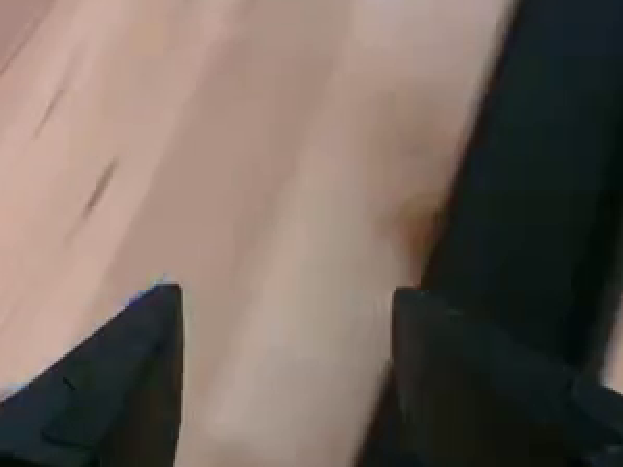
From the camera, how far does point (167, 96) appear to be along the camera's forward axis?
21.3 cm

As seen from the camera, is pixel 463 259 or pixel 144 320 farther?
pixel 463 259

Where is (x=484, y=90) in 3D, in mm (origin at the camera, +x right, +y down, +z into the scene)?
(54, -46, 219)

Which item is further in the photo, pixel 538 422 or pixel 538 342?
pixel 538 342

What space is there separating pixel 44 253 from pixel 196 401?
0.203ft

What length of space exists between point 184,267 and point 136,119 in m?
0.05

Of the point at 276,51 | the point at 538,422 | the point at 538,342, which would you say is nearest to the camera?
the point at 538,422

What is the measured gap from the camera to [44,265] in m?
0.19

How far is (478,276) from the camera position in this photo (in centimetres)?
19.2

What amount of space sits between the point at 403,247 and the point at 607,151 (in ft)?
0.23

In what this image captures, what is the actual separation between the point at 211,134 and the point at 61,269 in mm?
61

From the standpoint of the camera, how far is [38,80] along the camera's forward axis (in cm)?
21.3

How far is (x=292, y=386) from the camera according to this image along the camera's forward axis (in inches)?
6.94

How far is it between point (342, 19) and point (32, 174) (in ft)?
0.38

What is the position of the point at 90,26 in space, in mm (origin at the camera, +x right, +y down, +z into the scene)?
(-77, -72, 223)

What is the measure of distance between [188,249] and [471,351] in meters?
0.12

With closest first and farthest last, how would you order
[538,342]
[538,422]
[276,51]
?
[538,422] → [538,342] → [276,51]

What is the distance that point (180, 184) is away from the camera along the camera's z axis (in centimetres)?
19.9

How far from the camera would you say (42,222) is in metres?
0.19

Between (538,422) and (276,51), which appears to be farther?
(276,51)

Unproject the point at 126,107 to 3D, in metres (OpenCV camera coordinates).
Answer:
(-0.060, -0.041, 0.210)

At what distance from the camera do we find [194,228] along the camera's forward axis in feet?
0.64

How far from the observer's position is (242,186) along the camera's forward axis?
20.0 centimetres
